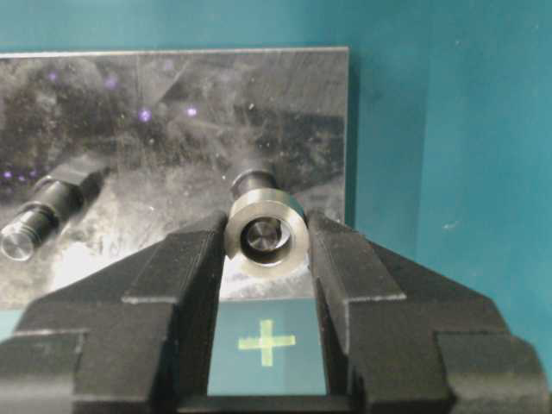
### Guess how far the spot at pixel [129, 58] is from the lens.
7.6 inches

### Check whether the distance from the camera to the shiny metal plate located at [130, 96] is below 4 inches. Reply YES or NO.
NO

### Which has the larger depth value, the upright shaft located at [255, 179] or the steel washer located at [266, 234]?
The upright shaft

